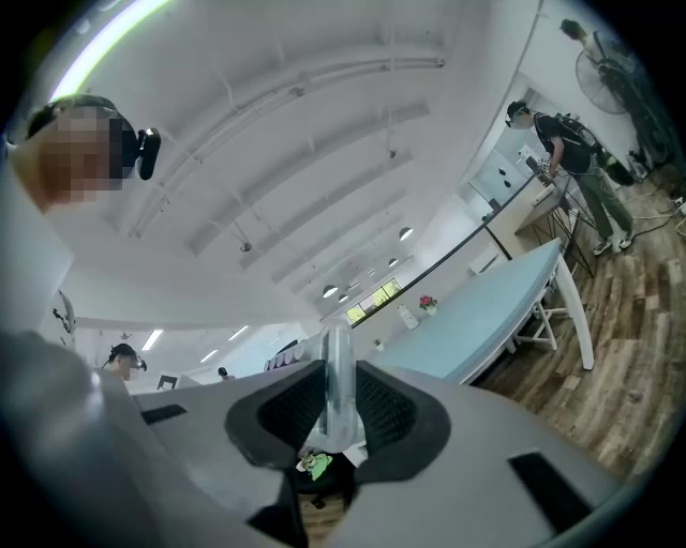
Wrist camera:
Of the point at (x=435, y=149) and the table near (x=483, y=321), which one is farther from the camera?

point at (x=435, y=149)

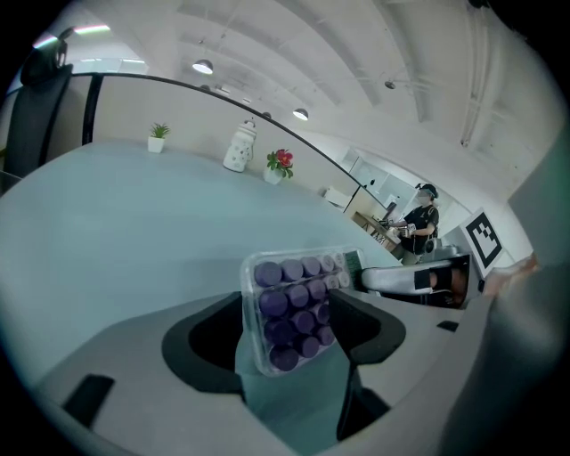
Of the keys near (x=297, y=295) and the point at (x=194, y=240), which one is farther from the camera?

point at (x=194, y=240)

